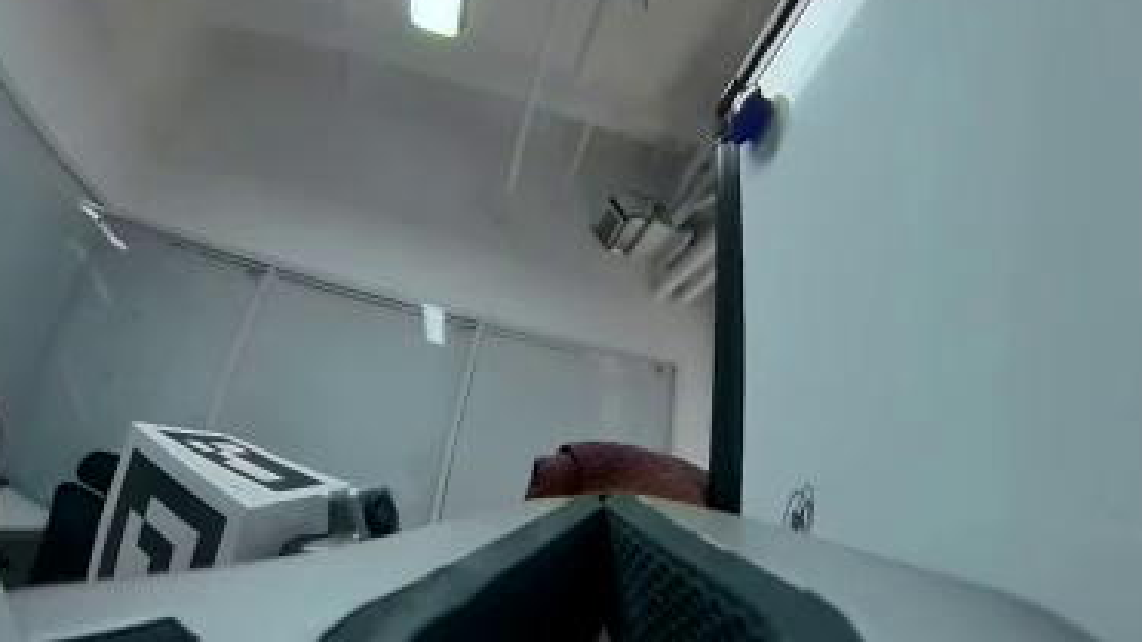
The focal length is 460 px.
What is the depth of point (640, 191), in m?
3.198
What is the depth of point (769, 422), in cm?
14.4
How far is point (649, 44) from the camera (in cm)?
243.2
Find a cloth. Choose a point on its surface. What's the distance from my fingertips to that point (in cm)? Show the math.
Where the fingertips would meet: pixel (574, 485), depth ≈ 10.7 cm
Cloth: pixel (615, 474), depth ≈ 14.6 cm
Forward = object depth − fingertip depth = 14.6 − 10.7 = 3.9 cm
Right of the fingertips ≈ 1.1 cm
Down from the fingertips ≈ 1.6 cm
Straight-line distance = √(forward² + right² + down²) = √(3.9² + 1.1² + 1.6²) = 4.4 cm
